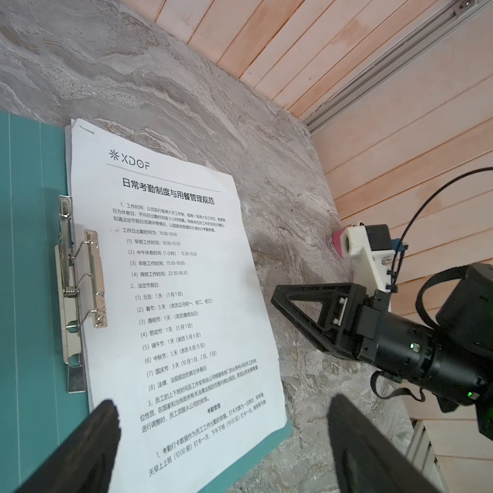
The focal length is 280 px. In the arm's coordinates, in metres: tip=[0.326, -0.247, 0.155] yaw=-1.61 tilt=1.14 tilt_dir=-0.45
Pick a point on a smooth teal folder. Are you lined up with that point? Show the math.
Smooth teal folder: pixel (29, 415)
Going straight down, the gripper lands at: (81, 418)
Offset right in the image: about -0.030 m
Offset up in the image: about 0.002 m
Image right, in the arm's axes = (cos(yaw), sin(yaw)) = (cos(-1.61), sin(-1.61)) = (-0.039, -0.999)
Image up, in the arm's axes = (-sin(yaw), cos(yaw)) = (0.999, -0.039)
Move = offset right * image right + offset up * image up = -0.030 * (-0.039, -0.999) + 0.002 * (0.999, -0.039) = (0.003, 0.030) m
Target = tip + move = (0.326, -0.247) + (0.003, 0.030) = (0.329, -0.217) m
Distance to move = sqrt(0.003^2 + 0.030^2) = 0.030 m
Lined up (within 0.02 m)? 0.030 >= 0.02, so no
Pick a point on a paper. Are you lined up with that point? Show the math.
Paper: pixel (183, 356)
Going straight down, the gripper lands at: (81, 418)
Offset right in the image: about 0.077 m
Offset up in the image: about 0.046 m
Image right, in the arm's axes = (cos(yaw), sin(yaw)) = (cos(-1.61), sin(-1.61)) = (-0.039, -0.999)
Image up, in the arm's axes = (-sin(yaw), cos(yaw)) = (0.999, -0.039)
Move = offset right * image right + offset up * image up = 0.077 * (-0.039, -0.999) + 0.046 * (0.999, -0.039) = (0.043, -0.079) m
Target = tip + move = (0.326, -0.247) + (0.043, -0.079) = (0.369, -0.326) m
Distance to move = sqrt(0.043^2 + (-0.079)^2) = 0.090 m
Lined up (within 0.02 m)? 0.090 >= 0.02, so no
